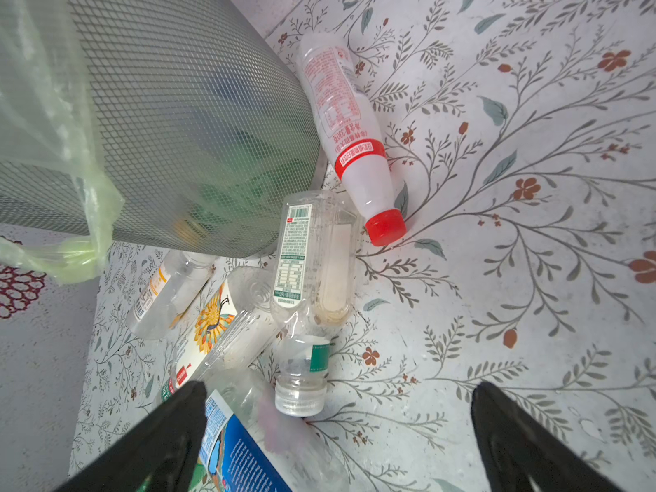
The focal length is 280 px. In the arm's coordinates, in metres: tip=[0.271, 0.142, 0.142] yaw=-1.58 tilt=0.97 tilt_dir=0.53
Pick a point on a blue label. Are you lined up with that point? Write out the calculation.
Blue label: pixel (240, 467)
Going straight down, the gripper lands at: (448, 367)
Gap right in the image ≈ -0.126 m
Gap up in the image ≈ -0.060 m
Image right, in the arm's axes = (cos(yaw), sin(yaw)) = (cos(-1.58), sin(-1.58)) = (-0.009, -1.000)
Image up, in the arm's axes = (-sin(yaw), cos(yaw)) = (1.000, -0.009)
Move = gap right × image right + gap up × image up = -0.126 × (-0.009, -1.000) + (-0.060) × (1.000, -0.009) = (-0.059, 0.127) m
Target = tip + move = (0.271, 0.142) + (-0.059, 0.127) = (0.212, 0.269) m
Distance to move = √((-0.059)² + 0.127²) = 0.140 m
Lined up (within 0.02 m)? 0.140 ≥ 0.02, so no
